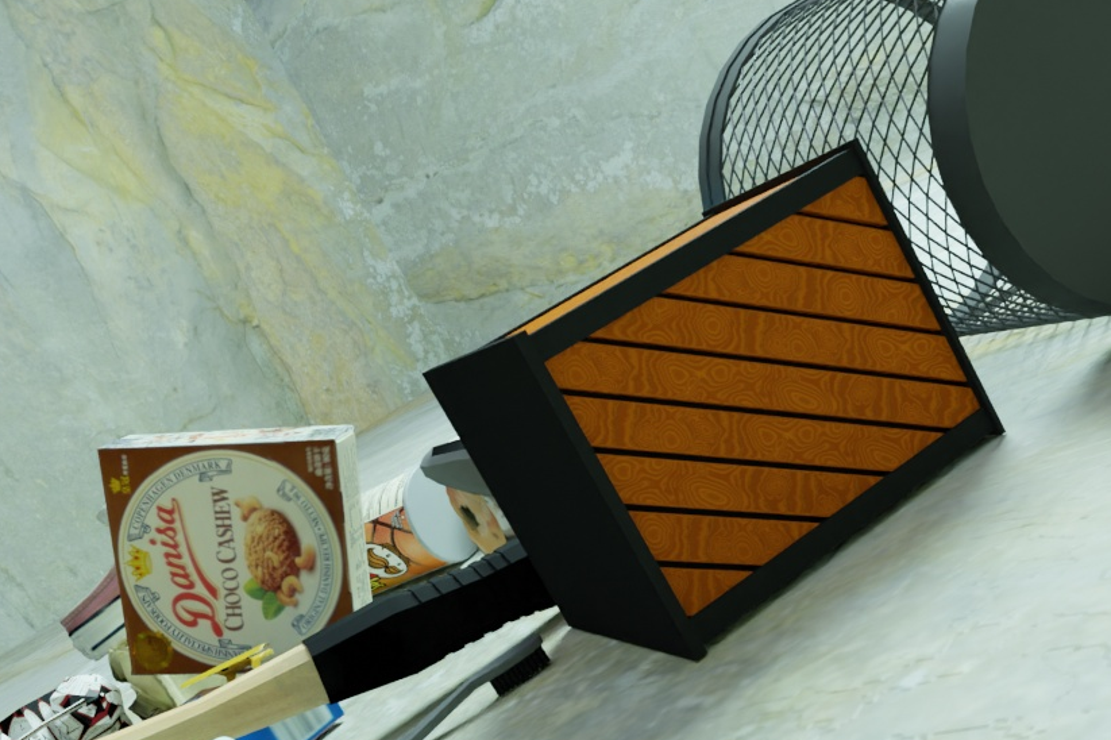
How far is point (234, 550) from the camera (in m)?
0.723
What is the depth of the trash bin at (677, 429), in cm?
54.9
